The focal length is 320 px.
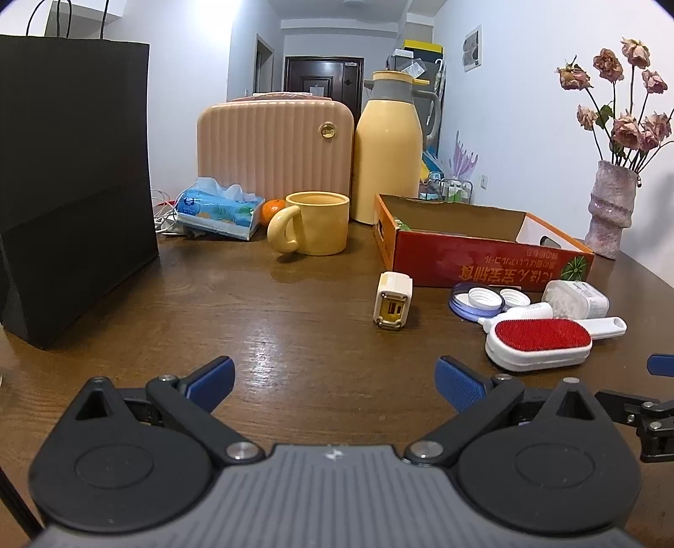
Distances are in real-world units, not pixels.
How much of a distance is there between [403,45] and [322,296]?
337.9cm

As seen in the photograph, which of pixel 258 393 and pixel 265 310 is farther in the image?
pixel 265 310

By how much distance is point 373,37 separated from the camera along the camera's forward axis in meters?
3.607

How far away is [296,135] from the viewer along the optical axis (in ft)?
1.733

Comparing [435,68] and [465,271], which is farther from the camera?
[435,68]

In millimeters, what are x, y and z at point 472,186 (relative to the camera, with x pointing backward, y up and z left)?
(-2037, 683, -979)

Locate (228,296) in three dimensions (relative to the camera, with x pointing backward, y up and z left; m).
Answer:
(-0.341, -0.017, 0.121)

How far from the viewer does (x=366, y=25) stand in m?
3.406

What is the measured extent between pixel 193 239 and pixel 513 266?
497 mm

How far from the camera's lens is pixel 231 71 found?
2264 mm

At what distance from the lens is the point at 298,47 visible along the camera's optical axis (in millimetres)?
3748

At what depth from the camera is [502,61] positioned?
1372mm

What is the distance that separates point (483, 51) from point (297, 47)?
3.298 meters

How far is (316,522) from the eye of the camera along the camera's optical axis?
0.132 ft

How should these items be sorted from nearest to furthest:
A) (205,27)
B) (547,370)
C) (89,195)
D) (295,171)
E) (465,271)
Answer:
(547,370)
(89,195)
(465,271)
(295,171)
(205,27)

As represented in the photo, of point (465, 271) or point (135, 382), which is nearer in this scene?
point (135, 382)

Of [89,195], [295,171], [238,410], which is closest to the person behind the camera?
[238,410]

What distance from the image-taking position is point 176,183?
8.623ft

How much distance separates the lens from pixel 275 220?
40.3 cm

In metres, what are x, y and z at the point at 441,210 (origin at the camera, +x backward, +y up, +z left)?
(-0.561, 0.134, -0.200)

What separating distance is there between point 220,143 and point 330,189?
0.231 metres

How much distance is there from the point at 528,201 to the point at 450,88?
1.721 metres

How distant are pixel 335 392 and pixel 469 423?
167 mm
